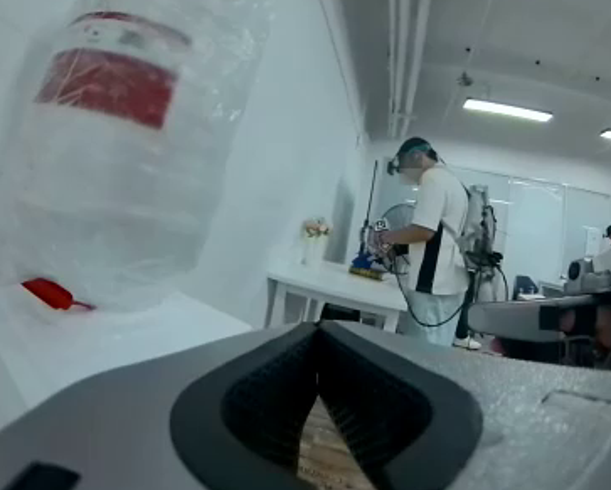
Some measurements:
What distance is the spot at pixel (512, 5) from the camera at (cm)? A rough figure will do.
Answer:
about 154 centimeters
What distance is the spot at pixel (307, 51) from the camera at (cm)? A rough figure will do.
Answer:
about 100 centimeters
What distance is the spot at pixel (325, 51) from the camera at (cm)? A rough figure will do.
Answer:
about 121 centimeters
What distance is the spot at pixel (189, 288) from the camera at (cm)? A rough figure will do.
Answer:
about 66 centimeters
